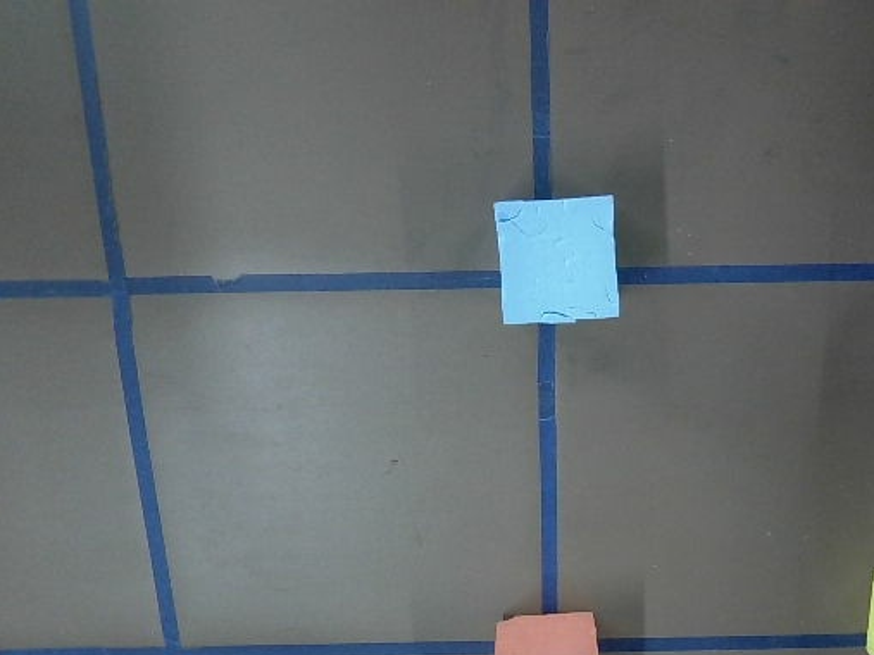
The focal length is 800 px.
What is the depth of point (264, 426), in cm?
48.1
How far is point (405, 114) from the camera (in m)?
0.43
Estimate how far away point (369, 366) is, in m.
0.47
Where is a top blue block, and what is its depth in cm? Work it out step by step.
Pixel: (559, 280)
Edge pixels: (553, 200), (561, 322)
Span in the image = sqrt((561 - 553)**2 + (322 - 200)**2) = 122 px
True span ~ 6.0 cm
Depth = focal length * true span / span in the image = 800 * 6.0 / 122 = 39.3 cm
